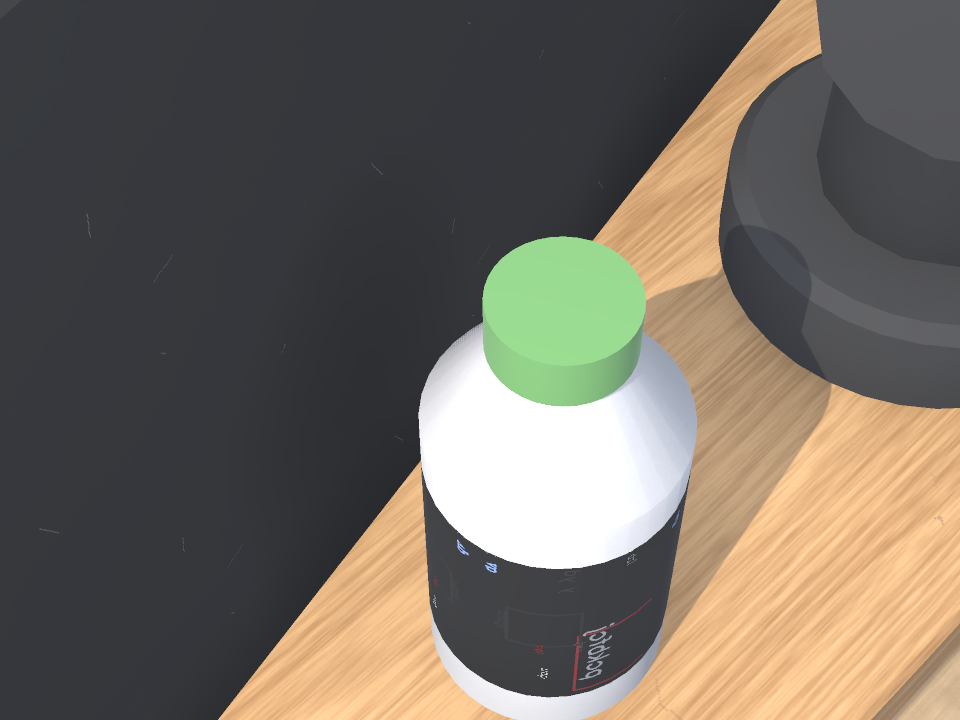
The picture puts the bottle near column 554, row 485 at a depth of 323 millimetres.
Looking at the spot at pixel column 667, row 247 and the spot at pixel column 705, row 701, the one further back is the spot at pixel column 667, row 247.
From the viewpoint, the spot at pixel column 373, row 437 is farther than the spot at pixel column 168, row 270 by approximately 118 millimetres.
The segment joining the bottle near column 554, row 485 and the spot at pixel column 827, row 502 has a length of 134 millimetres.
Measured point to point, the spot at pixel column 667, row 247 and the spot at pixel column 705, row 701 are 139 millimetres apart.
